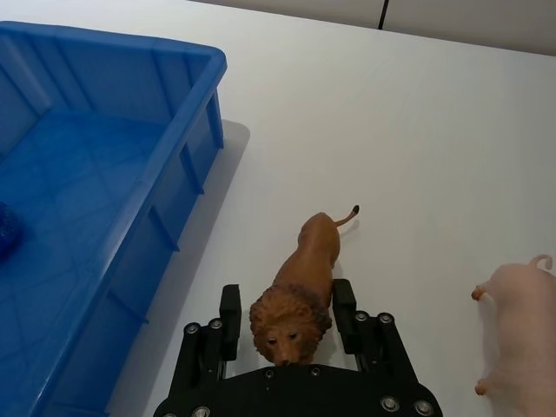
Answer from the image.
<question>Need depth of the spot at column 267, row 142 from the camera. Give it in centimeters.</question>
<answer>27.8 cm</answer>
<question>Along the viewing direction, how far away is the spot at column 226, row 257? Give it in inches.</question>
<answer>8.6 in</answer>
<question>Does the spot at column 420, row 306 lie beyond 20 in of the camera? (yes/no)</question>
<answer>No</answer>
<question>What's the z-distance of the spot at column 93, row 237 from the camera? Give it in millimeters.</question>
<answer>224 mm</answer>
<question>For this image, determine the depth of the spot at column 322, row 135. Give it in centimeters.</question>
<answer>28.3 cm</answer>
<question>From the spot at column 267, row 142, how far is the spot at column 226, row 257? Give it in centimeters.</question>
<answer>10.7 cm</answer>
